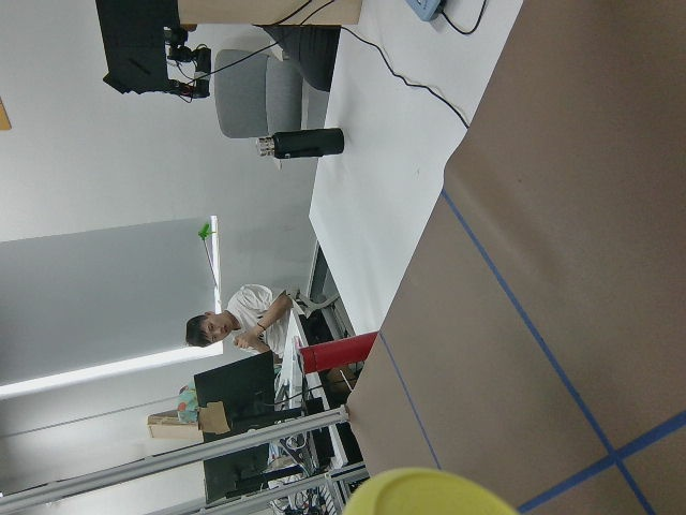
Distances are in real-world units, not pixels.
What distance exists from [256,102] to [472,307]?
6.614ft

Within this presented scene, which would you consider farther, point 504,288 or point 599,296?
point 504,288

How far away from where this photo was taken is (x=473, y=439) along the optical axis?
75.0cm

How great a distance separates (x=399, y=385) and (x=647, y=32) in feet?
2.41

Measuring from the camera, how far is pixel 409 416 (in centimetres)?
94.9

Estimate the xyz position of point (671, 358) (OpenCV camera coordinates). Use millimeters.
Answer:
(283, 89, 427)

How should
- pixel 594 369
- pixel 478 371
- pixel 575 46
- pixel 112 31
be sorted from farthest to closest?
pixel 112 31 → pixel 478 371 → pixel 594 369 → pixel 575 46

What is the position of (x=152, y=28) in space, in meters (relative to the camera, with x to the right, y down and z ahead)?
(-0.388, -0.461, 1.002)

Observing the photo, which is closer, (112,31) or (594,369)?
(594,369)

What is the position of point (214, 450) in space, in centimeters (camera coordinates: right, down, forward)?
(-30.6, 45.9, 117.3)

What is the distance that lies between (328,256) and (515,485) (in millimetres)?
996

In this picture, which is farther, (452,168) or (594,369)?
(452,168)

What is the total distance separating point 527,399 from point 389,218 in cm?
59.7

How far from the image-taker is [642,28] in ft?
1.33

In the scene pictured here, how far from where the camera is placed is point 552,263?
0.54m

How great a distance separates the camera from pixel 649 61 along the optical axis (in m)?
0.41

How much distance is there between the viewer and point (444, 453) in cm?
84.3

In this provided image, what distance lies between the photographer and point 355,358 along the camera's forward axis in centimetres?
119.7

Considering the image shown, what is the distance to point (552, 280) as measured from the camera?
0.55m

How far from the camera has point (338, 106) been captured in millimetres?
1324

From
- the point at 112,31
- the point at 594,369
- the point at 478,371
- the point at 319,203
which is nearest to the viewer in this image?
the point at 594,369

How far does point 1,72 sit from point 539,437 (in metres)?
2.57
